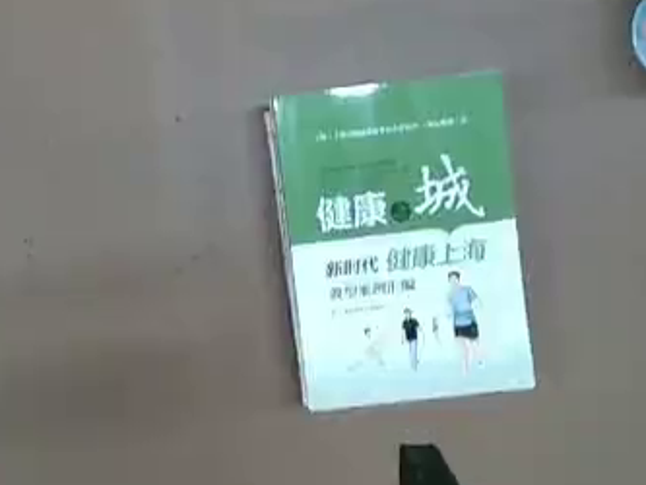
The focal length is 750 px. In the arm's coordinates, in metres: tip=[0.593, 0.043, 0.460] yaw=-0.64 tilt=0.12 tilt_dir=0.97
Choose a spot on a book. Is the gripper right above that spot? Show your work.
Book: at (392, 173)
Going straight down, the gripper lands at: (220, 255)
Gap right in the picture ≈ 0.130 m
Gap up in the picture ≈ 0.065 m
Picture right, in the arm's axes = (cos(yaw), sin(yaw)) = (cos(-0.64), sin(-0.64)) = (0.802, -0.597)
Picture up, in the arm's axes = (-sin(yaw), cos(yaw)) = (0.597, 0.802)
Move = gap right × picture right + gap up × picture up = 0.130 × (0.802, -0.597) + 0.065 × (0.597, 0.802) = (0.143, -0.025) m
Goal = tip + move = (0.593, 0.043) + (0.143, -0.025) = (0.736, 0.018) m
Distance to move = √(0.143² + (-0.025)²) = 0.145 m
Lined up (within 0.02 m)? 0.145 ≥ 0.02, so no
